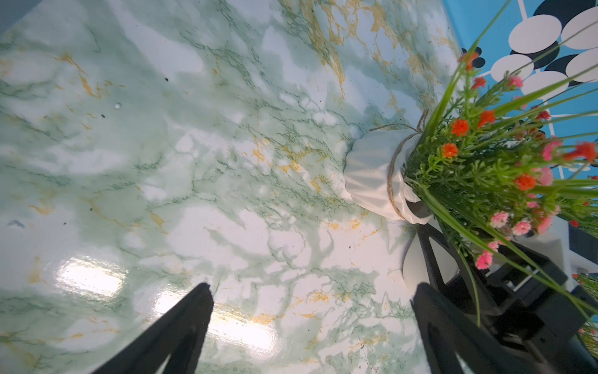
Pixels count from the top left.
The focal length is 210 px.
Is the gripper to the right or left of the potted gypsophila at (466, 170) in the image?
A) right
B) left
B
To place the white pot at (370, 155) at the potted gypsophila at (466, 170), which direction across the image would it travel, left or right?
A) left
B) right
B
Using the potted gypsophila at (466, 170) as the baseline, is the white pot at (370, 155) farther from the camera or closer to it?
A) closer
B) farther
B
